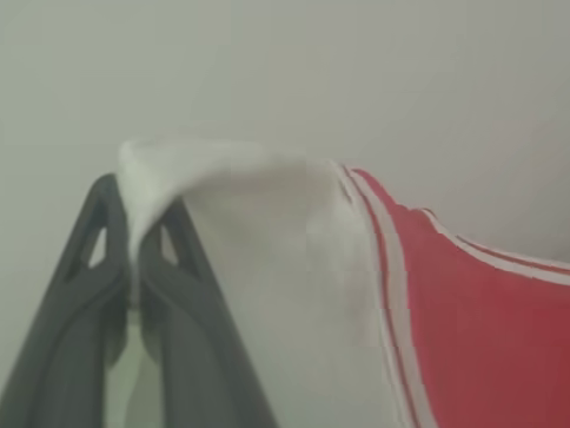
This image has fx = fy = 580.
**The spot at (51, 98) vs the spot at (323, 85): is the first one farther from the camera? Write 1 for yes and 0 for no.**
0

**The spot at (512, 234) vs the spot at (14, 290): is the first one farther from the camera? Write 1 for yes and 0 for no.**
1

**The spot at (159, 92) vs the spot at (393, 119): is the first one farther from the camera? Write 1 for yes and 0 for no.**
0

